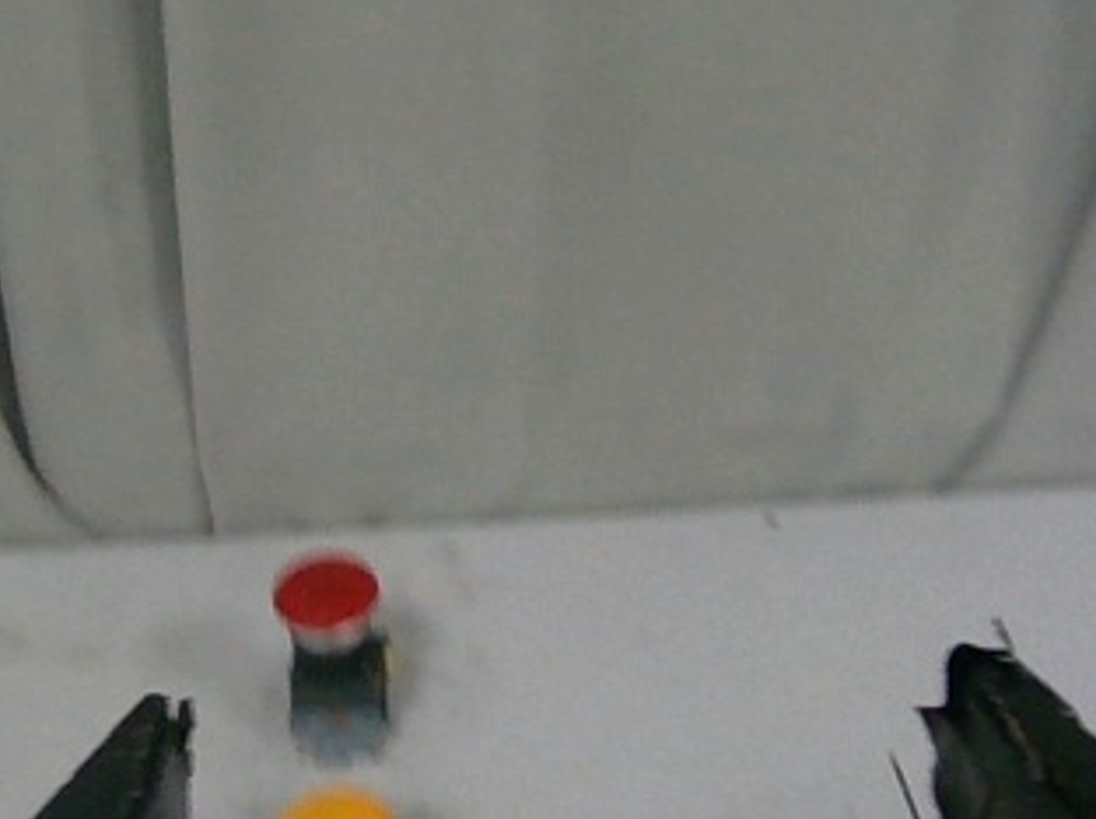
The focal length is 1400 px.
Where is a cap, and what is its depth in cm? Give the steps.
Position in the image: (327, 589)
Edge pixels: (274, 602), (376, 602)
Size in the image = 376 - 274 = 102 px
Actual size ≈ 4.0 cm
Depth = focal length × actual size / size in the image = 1400 × 4.0 / 102 = 54.9 cm
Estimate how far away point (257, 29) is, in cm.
44.8
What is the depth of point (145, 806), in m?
0.09
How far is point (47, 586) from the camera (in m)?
0.64
